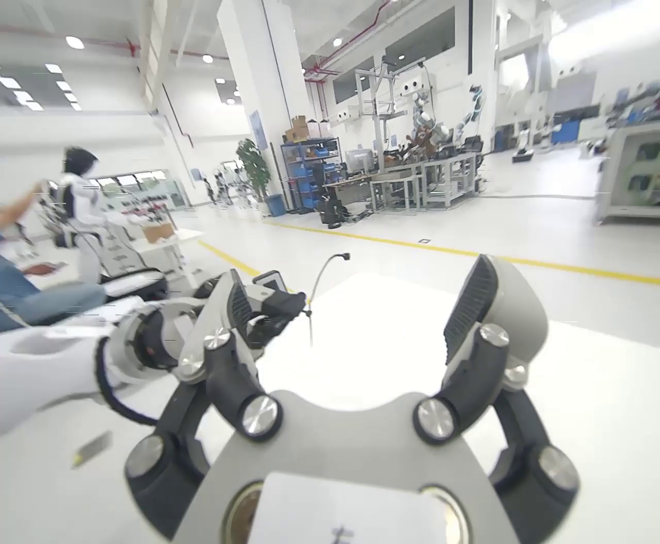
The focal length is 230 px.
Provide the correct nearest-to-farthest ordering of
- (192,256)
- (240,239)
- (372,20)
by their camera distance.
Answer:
(192,256)
(240,239)
(372,20)

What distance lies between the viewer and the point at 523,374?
0.072 metres

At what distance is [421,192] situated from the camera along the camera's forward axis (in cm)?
428.2

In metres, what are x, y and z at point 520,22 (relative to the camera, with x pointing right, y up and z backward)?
(3.670, 4.995, -4.917)

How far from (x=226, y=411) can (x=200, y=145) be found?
7.938 m

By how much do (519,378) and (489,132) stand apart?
702.3 cm

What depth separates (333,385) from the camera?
0.440 m

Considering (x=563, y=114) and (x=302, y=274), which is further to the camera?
(x=563, y=114)

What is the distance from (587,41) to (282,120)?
20.305 feet

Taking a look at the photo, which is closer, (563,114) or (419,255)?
(419,255)

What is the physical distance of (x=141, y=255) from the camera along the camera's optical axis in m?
2.751

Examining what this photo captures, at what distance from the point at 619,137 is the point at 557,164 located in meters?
3.456

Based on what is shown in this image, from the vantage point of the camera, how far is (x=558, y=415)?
1.092 feet

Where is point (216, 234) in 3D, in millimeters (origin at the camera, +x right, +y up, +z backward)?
(-2925, 435, -5006)

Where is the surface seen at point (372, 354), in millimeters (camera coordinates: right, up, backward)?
(48, -216, -496)

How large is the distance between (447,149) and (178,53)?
253.68 inches

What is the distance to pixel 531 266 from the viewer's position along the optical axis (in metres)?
1.944

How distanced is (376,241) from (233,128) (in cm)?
600.9

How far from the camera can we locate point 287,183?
17.474ft

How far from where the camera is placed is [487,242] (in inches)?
98.44

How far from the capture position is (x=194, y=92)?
19.454 feet

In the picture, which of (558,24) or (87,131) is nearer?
(558,24)

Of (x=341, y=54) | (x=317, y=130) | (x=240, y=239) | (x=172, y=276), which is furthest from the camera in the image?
(x=341, y=54)
